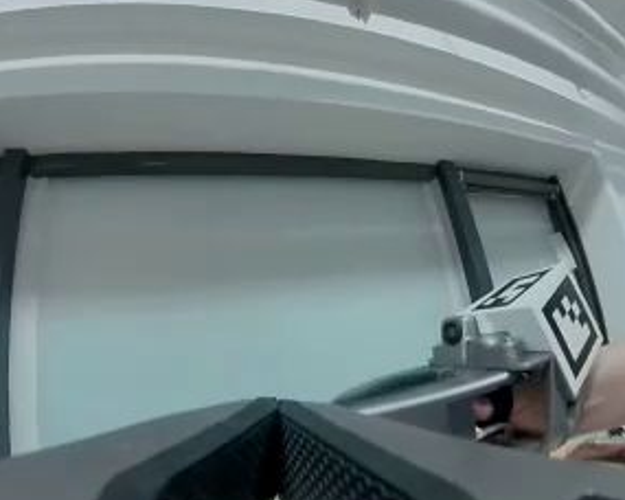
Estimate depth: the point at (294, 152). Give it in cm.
Looks like 119.9 centimetres.
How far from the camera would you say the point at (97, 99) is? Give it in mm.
About 749 millimetres.
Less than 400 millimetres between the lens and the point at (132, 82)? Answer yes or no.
No
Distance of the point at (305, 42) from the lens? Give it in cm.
Somewhere near 97.2 centimetres.
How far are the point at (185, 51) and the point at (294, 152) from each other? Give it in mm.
Around 517 millimetres, point to point.
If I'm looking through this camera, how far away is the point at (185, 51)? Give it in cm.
87.1 centimetres.
